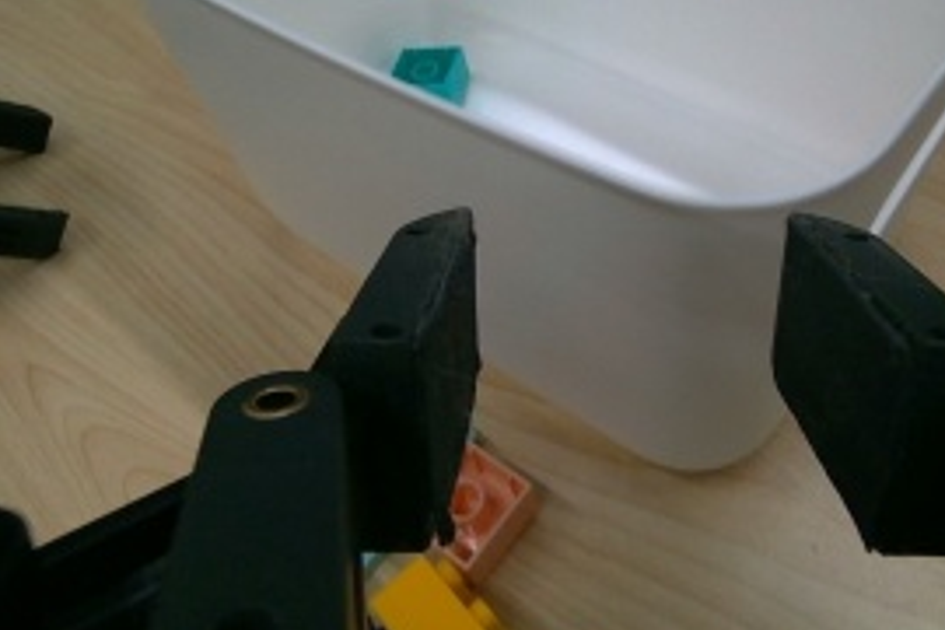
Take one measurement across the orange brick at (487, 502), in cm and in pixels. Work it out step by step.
Physical size ~ 3.1 cm
Edges: (454, 553), (512, 466)
Apparent size = sqrt((512 - 454)**2 + (553 - 466)**2) = 105 px
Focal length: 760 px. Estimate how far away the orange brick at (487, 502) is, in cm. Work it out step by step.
Distance = focal length * physical size / apparent size = 760 * 3.1 / 105 = 22.4 cm
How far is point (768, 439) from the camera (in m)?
0.263
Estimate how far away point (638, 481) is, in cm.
25.8
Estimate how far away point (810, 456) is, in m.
0.258
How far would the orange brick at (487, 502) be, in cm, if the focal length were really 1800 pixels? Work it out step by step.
Distance = focal length * physical size / apparent size = 1800 * 3.1 / 105 = 53.1 cm
